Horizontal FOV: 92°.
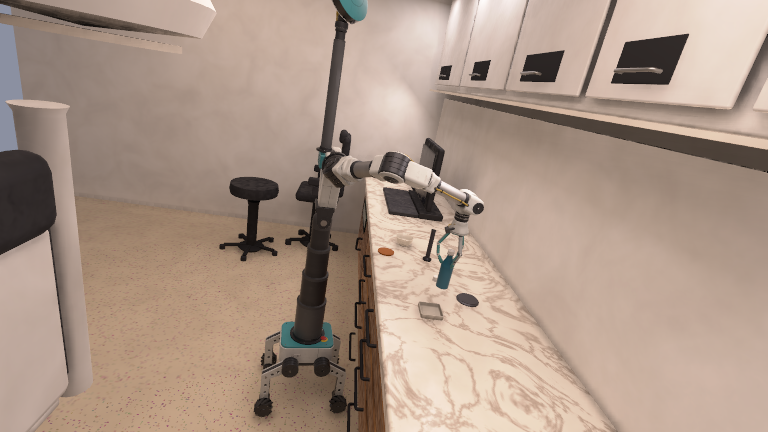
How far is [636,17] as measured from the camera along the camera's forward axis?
46.85 inches

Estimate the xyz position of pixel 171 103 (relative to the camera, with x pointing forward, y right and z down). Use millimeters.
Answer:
(4044, -2289, -1212)

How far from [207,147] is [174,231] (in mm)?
1003

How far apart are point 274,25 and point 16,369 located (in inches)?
149.46

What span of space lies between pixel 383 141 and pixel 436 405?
11.454 feet

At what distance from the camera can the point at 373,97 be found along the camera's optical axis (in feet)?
13.68

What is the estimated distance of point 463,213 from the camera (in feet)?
4.94

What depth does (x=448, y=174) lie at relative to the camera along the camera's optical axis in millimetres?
3526

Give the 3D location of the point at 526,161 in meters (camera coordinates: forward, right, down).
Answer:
(2.056, 0.781, -0.299)

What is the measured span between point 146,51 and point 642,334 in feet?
15.39

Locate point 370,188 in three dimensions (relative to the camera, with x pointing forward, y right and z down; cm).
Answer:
(340.6, -12.3, -25.0)

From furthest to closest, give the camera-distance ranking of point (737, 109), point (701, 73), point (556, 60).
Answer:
point (556, 60) > point (701, 73) > point (737, 109)

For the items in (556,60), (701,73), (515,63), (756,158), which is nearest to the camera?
(701,73)

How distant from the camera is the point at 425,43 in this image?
4016 mm

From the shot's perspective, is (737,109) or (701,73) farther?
(701,73)

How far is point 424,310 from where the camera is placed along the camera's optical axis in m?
1.67

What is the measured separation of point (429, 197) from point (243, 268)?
6.148ft

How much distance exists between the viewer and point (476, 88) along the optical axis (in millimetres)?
2759

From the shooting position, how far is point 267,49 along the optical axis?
12.890 ft

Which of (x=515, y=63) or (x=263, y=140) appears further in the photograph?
(x=263, y=140)

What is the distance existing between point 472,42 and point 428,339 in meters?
2.37

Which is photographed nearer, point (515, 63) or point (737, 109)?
point (737, 109)

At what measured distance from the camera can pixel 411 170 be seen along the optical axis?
1321mm
